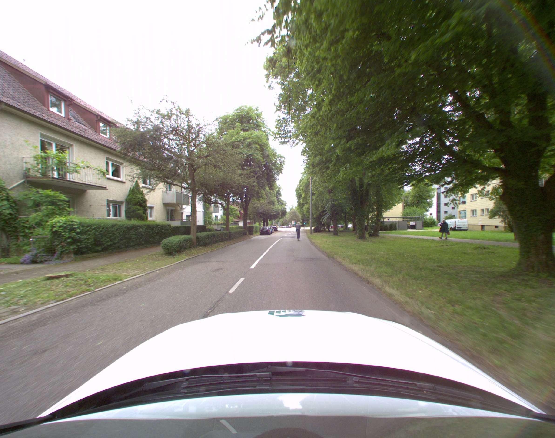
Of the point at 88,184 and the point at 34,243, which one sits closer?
the point at 34,243

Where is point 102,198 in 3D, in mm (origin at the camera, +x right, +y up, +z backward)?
(-11655, 1313, -15417)

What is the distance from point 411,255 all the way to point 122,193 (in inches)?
770

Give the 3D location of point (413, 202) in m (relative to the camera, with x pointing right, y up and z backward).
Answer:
(45.81, 5.40, -74.44)

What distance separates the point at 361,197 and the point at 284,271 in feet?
48.1

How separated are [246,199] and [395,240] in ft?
63.8

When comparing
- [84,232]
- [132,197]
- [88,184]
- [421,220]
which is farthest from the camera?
[421,220]

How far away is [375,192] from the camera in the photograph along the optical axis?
2518 cm

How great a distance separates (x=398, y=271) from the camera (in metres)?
6.62

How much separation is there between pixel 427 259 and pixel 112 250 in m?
15.3

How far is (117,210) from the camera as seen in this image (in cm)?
1850

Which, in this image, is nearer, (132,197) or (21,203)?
(21,203)

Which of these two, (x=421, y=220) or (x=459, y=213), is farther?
(x=421, y=220)

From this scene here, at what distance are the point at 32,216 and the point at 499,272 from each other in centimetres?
1865

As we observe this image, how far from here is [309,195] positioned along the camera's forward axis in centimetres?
4097

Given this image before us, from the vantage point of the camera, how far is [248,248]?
15379 millimetres

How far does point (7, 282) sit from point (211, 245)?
33.8ft

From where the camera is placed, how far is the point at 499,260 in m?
8.62

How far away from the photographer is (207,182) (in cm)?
1478

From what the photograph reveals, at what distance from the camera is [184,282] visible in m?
6.29

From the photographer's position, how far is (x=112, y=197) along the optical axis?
53.5ft

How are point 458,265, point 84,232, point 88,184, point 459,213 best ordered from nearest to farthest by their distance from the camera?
point 458,265 < point 84,232 < point 88,184 < point 459,213

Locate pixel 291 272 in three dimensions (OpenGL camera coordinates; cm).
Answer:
(46, -174, -731)
